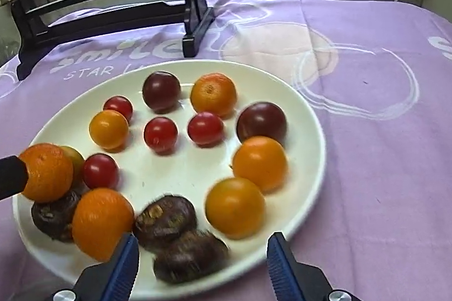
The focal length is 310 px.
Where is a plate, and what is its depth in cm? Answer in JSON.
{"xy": [190, 172], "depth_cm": 24.5}
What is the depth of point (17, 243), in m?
0.222
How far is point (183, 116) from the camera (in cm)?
29.7
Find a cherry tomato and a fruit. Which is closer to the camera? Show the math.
Cherry tomato: at (206, 127), depth ≈ 24.8 cm
Fruit: at (104, 213), depth ≈ 17.3 cm
Depths: 17.3 < 24.8
Answer: fruit
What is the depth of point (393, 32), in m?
0.350
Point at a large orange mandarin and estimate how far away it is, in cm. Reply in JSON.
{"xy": [49, 168], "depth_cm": 19.2}
